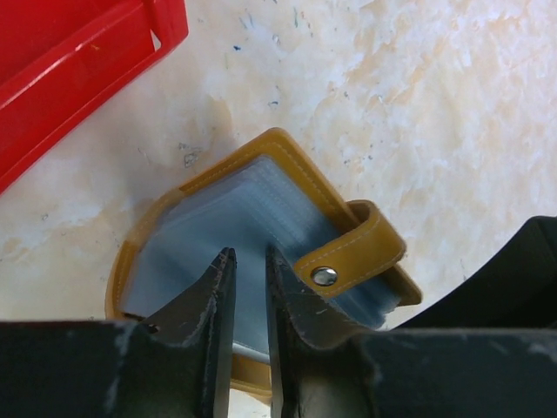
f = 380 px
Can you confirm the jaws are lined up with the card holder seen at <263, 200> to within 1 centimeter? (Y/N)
N
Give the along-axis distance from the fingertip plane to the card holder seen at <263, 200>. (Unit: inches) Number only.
0.3
